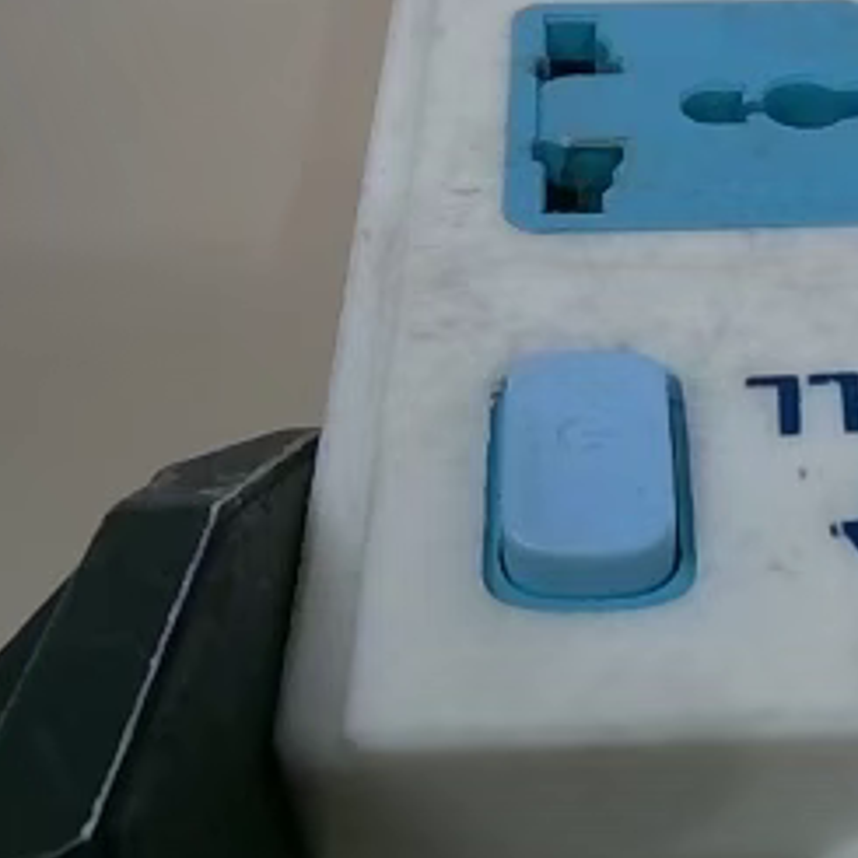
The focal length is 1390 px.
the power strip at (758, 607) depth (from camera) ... 3.1in
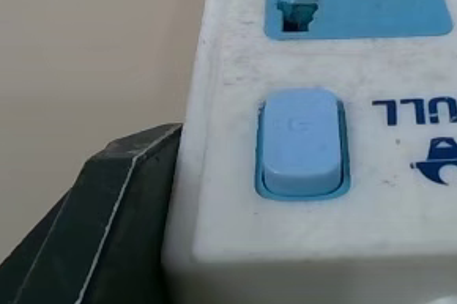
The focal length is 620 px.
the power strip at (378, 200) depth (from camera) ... 3.1in
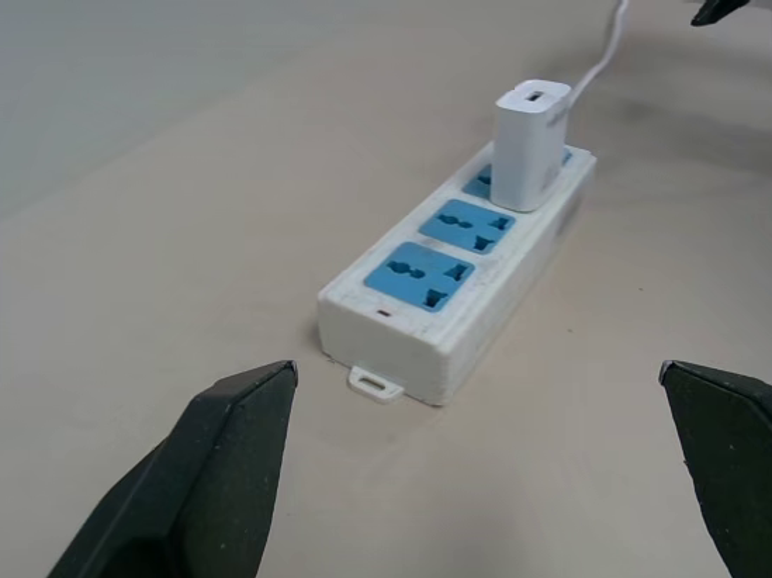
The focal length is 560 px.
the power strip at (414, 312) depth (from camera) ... 7.8in
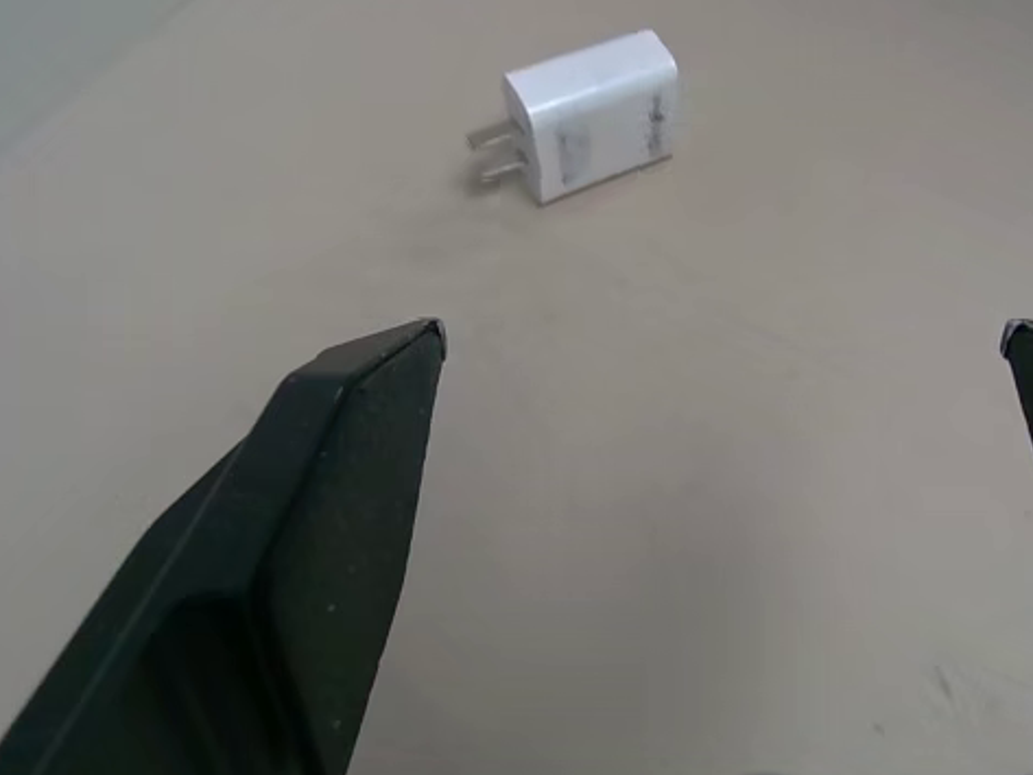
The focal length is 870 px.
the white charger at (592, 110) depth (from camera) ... 8.5in
